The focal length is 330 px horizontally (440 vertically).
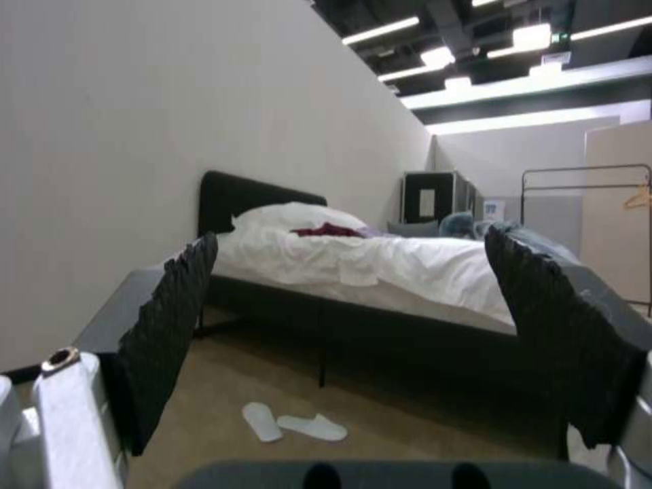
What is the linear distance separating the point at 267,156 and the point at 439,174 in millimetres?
2982

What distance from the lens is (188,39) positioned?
2.056 meters

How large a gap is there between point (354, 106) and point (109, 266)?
2.835m

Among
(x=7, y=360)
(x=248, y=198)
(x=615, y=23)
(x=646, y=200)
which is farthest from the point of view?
(x=615, y=23)

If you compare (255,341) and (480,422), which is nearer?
(480,422)

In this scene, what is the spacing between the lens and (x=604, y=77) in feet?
20.049

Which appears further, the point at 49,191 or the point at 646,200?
the point at 646,200

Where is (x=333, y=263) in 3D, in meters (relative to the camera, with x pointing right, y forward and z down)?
(0.034, 1.602, 0.066)

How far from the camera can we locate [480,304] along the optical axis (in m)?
1.213

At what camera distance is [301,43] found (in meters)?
2.982

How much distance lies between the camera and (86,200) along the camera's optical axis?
1.661 meters

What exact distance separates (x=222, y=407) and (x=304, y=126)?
7.035 ft

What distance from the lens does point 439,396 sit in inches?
62.50

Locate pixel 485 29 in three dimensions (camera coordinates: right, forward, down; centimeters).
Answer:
(304.6, 625.1, -310.8)

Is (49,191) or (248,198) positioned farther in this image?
(248,198)

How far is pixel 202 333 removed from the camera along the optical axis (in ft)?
7.205

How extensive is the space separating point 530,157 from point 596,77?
8.239 ft

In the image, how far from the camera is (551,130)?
507.2cm

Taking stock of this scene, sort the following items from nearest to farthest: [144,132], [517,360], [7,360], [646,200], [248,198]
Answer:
[517,360] < [7,360] < [144,132] < [248,198] < [646,200]

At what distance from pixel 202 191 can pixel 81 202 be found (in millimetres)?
691

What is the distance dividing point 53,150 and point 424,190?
14.180 ft

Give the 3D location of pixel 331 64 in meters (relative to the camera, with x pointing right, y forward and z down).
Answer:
(0.058, 3.377, -1.395)

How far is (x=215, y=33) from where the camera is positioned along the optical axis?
2.220 meters
